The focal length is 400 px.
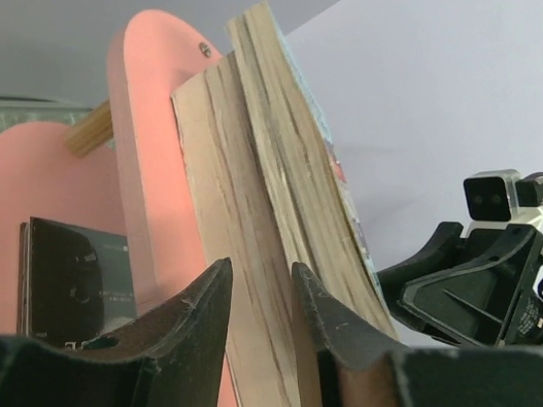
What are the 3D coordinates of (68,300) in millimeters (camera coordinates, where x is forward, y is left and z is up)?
(304, 155, -74)

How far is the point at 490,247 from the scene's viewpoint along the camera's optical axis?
0.979 feet

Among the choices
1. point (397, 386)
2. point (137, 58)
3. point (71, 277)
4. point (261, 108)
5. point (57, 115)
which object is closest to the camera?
point (397, 386)

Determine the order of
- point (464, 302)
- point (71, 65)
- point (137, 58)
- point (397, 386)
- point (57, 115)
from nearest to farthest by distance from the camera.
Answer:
point (397, 386)
point (137, 58)
point (464, 302)
point (71, 65)
point (57, 115)

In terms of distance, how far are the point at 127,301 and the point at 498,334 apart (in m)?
0.293

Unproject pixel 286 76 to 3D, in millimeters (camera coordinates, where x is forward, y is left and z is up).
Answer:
(207, -8, 64)

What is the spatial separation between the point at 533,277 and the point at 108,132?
376 millimetres

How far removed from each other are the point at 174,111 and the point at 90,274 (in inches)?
6.49

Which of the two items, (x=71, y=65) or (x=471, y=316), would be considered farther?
(x=71, y=65)

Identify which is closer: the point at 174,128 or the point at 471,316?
the point at 174,128

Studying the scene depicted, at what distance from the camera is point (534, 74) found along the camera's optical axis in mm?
602

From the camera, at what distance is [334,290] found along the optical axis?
17.1cm

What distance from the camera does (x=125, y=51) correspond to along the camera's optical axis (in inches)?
9.12

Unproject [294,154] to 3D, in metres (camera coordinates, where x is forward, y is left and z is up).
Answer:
(0.195, -0.011, 0.024)

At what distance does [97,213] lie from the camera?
38.3 centimetres

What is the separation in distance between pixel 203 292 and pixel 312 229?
85 millimetres

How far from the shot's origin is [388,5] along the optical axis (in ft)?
2.156

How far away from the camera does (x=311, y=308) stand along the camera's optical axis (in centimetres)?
9.5

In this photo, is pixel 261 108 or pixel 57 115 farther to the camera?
pixel 57 115

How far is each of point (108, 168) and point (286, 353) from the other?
12.27 inches

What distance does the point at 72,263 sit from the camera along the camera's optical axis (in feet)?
1.051

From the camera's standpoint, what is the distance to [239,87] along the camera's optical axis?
0.225 metres

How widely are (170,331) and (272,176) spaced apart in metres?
0.125
